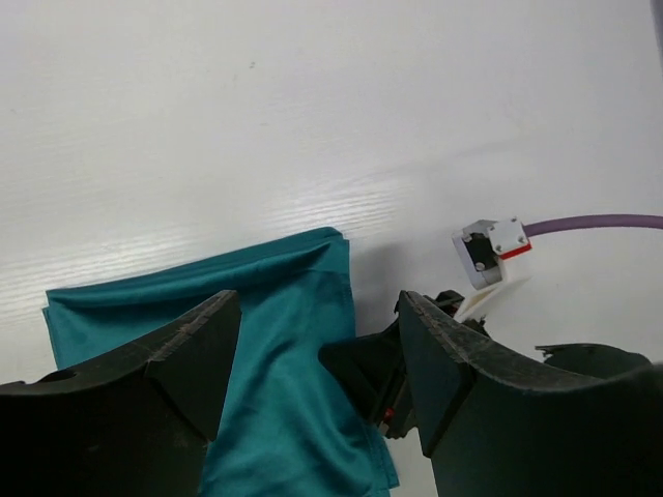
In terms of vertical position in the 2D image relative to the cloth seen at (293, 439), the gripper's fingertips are further up.
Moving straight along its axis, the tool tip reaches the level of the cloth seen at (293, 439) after 0.5 in.
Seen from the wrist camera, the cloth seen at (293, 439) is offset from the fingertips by 1.1 in to the left.
